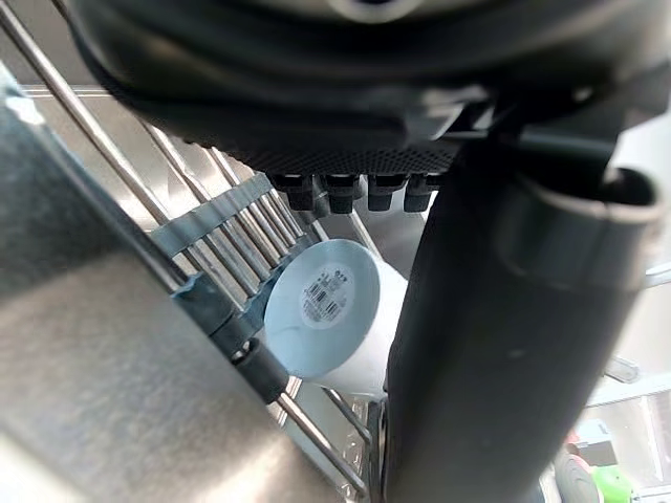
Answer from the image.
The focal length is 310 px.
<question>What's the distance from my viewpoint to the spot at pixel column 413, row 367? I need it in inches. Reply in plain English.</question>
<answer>The camera sees the spot at pixel column 413, row 367 at a depth of 2.5 inches.</answer>
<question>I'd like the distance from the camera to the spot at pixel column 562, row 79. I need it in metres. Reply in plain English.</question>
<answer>Looking through the camera, the spot at pixel column 562, row 79 is about 0.043 metres away.</answer>
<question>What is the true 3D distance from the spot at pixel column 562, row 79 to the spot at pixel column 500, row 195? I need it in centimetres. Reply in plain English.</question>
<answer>Taking depth into account, the spot at pixel column 562, row 79 and the spot at pixel column 500, row 195 are 1.7 centimetres apart.</answer>
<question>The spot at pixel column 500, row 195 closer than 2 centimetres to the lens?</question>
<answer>nope</answer>
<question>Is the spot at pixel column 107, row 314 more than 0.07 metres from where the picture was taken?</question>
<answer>nope</answer>
